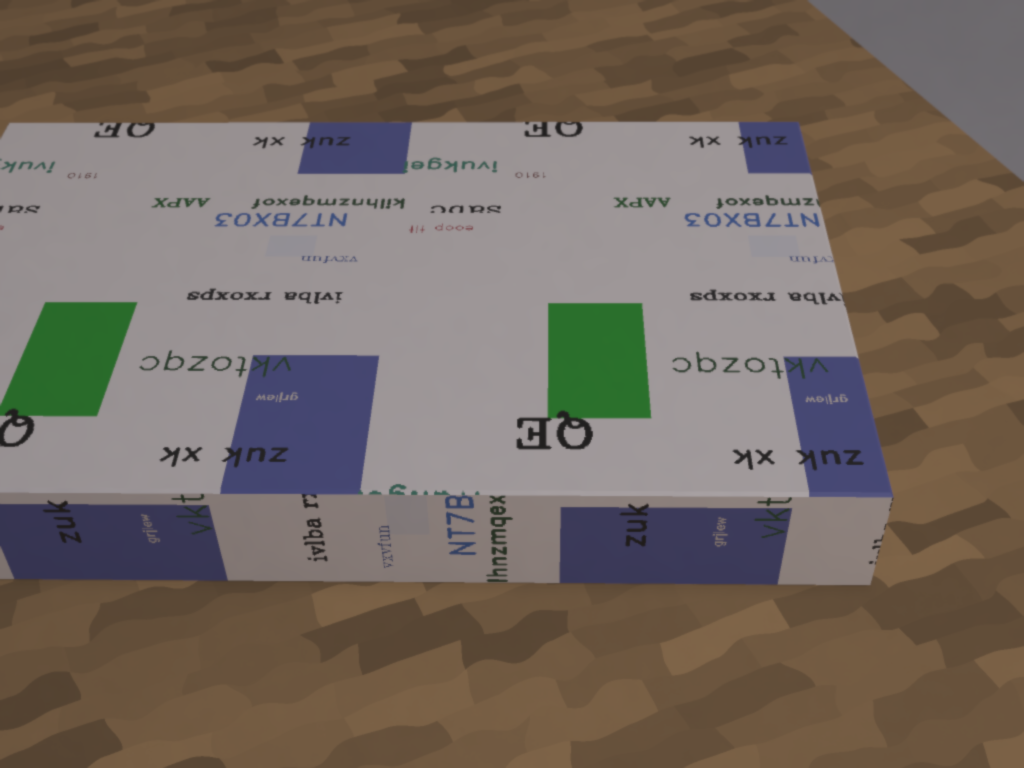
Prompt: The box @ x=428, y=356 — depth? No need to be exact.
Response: The camera is 13 in from the box @ x=428, y=356.

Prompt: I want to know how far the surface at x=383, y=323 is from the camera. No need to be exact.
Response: Roughly 14 in.

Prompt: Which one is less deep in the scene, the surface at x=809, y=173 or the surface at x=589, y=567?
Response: The surface at x=589, y=567 is in front.

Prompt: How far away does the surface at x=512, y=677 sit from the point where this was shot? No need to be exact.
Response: I'd estimate 12 in.

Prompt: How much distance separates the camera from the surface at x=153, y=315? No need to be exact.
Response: It's roughly 14 in from the lens.

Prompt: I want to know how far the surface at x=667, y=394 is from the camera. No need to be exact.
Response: The surface at x=667, y=394 sits about 13 in away.

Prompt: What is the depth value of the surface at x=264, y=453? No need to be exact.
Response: It's 12 in away.

